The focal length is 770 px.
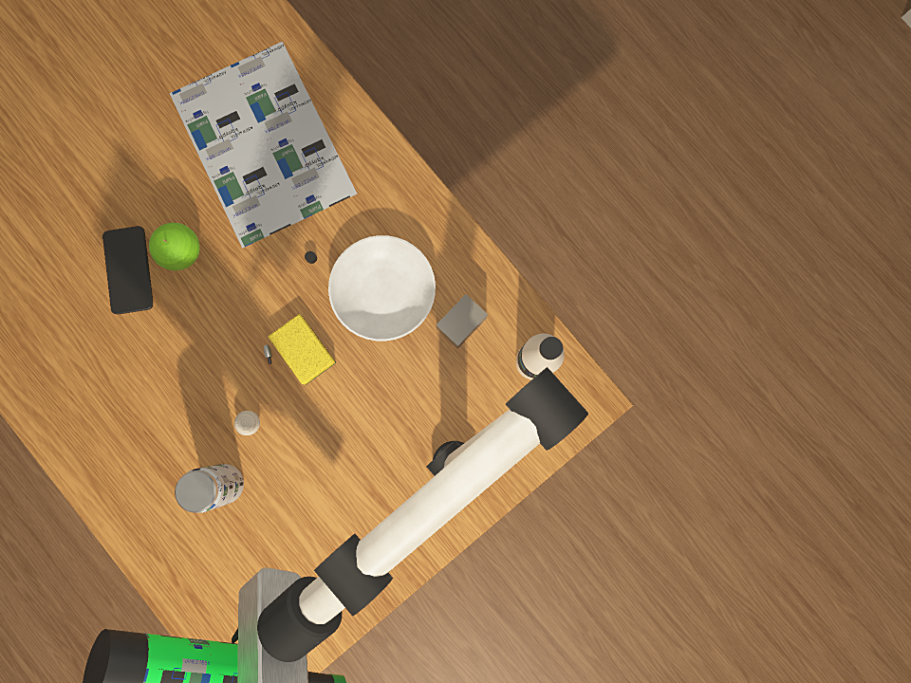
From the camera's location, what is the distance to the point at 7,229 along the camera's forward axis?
4.213 ft

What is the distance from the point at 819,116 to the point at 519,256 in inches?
36.71

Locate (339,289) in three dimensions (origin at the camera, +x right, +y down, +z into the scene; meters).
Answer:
(-0.188, -0.084, 1.254)

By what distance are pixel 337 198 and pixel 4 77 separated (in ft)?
1.985

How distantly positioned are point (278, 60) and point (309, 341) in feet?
1.601

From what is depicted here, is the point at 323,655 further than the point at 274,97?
No

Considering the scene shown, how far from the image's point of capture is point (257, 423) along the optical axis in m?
1.224

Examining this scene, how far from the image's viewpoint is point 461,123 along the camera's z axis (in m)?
2.162

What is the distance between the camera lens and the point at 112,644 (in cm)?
80.5

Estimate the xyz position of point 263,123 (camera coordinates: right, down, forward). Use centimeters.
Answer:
(-32.3, -36.7, 130.5)

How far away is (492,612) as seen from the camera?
6.633ft

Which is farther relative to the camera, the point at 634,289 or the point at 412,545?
the point at 634,289

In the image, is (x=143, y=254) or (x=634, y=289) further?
(x=634, y=289)

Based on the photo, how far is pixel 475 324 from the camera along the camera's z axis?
3.992ft

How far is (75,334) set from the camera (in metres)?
1.266

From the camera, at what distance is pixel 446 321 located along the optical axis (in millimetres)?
1217

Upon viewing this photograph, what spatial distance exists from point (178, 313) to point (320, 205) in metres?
0.292
